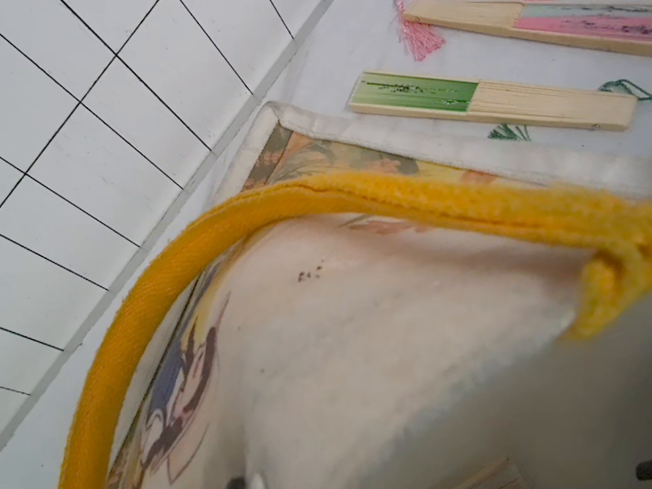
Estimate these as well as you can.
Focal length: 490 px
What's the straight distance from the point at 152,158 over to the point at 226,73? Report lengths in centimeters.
Best guess: 11.6 cm.
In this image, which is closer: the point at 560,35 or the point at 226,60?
That's the point at 560,35.
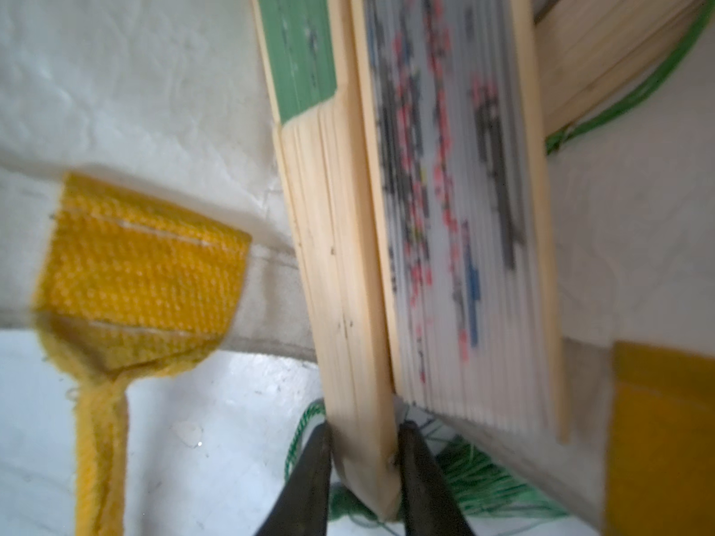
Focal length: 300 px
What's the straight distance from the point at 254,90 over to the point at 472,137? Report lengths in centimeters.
Best guess: 5.7 cm.
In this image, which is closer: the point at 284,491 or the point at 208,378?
That's the point at 284,491.
